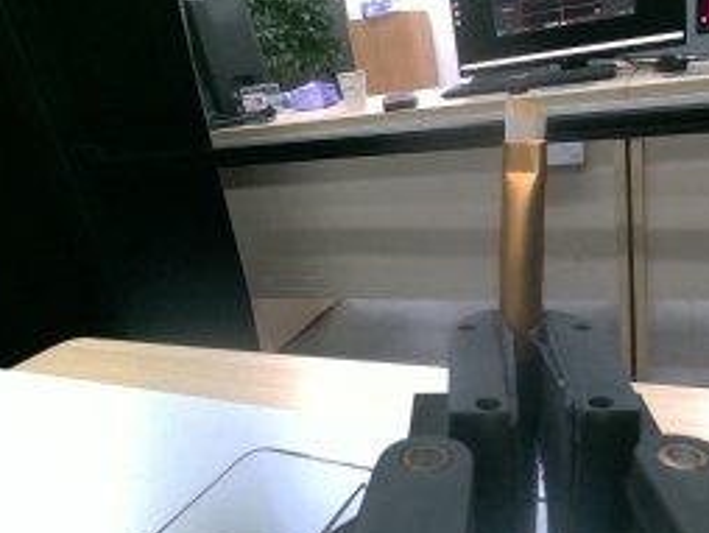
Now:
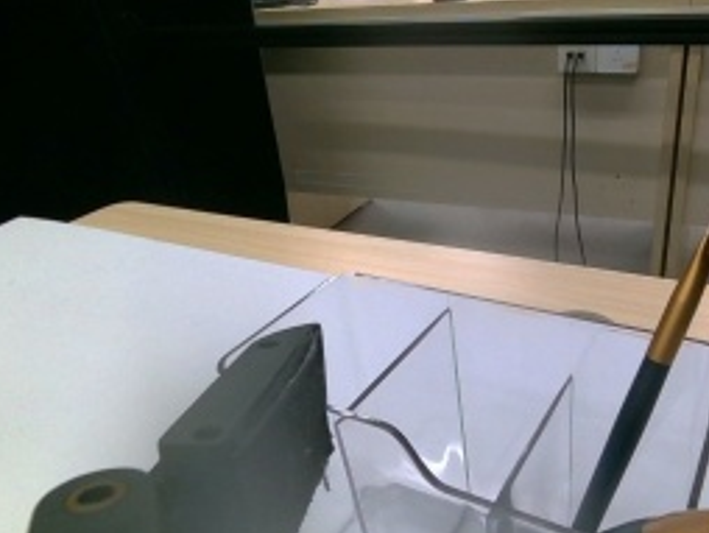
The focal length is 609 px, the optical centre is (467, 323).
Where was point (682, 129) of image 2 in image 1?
[633, 211]
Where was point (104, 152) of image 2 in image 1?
[67, 278]
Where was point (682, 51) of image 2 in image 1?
[624, 140]
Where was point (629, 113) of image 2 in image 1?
[581, 199]
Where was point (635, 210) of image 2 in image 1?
[599, 290]
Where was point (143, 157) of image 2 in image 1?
[107, 280]
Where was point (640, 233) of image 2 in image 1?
[607, 311]
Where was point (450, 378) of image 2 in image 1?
out of view
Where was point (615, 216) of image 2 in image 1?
[580, 297]
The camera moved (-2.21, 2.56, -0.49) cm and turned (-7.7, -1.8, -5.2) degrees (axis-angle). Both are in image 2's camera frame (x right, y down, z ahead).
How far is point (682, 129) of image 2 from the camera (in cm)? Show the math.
In image 1: (633, 211)
Lens distortion: small
Without the rotation = (633, 211) rotated by (7.7, 1.8, 5.2) degrees = (673, 140)
Disparity in y = 140 − 129 = 11 px
Pixels from centre = 140 − 323 = -183 px
Depth = (focal length × move down − pixels from centre × move ahead) ÷ disparity = (609 × 2.56 − (-183) × (-0.49)) ÷ 11 = (1559.04 − 89.67) ÷ 11 = 1469.37 ÷ 11 = 133.6 cm
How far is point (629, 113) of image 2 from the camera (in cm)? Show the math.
In image 1: (581, 199)
Lens distortion: small
Without the rotation = (581, 199) rotated by (7.7, 1.8, 5.2) degrees = (621, 122)
Disparity in y = 122 − 113 = 9 px, too small to triangulate
Depth ≈ 134.6 cm
